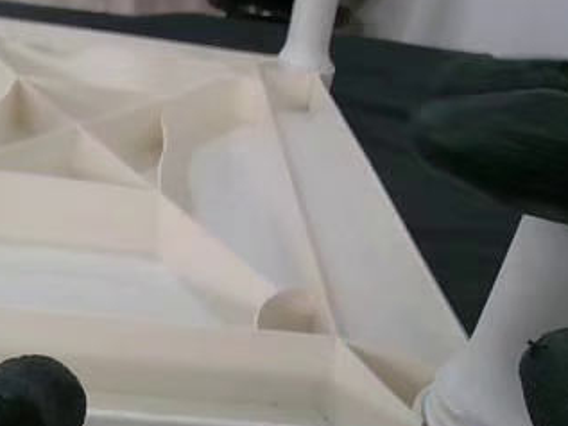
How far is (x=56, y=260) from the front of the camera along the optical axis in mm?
313

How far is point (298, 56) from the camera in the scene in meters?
0.62

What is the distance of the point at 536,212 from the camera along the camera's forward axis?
16.7 centimetres

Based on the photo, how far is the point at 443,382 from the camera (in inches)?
8.60

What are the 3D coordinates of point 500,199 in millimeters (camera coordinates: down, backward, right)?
(-3, -168, 48)

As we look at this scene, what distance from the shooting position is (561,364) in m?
0.09

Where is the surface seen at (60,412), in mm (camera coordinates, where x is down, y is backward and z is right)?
(26, -92, -29)

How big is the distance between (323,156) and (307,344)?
231 millimetres

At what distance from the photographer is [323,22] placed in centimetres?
61.6

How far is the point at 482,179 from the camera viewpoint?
0.17 meters

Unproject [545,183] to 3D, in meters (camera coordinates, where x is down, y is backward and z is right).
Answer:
(-0.006, -0.162, 0.056)

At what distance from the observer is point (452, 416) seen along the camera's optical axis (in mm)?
212

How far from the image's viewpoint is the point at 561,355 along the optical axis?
0.09 metres

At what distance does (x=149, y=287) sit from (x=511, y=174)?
0.18 meters
